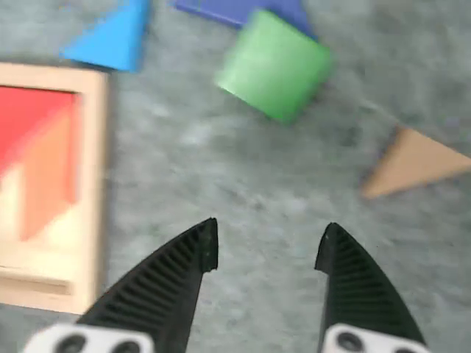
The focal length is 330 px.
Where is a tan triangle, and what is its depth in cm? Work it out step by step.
Position in the image: (411, 161)
Edge pixels: (403, 127), (418, 184)
Size in the image = sqrt((418 - 403)^2 + (184 - 127)^2) = 59 px
True size: about 2.6 cm
Distance from the camera = focal length * true size / size in the image = 330 * 2.6 / 59 = 14.5 cm
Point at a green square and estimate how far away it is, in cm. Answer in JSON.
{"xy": [277, 62], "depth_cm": 13.5}
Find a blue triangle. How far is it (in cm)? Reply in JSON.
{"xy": [110, 37], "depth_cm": 14.5}
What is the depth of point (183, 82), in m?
0.15
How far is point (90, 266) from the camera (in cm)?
16.9
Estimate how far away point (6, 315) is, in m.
0.18
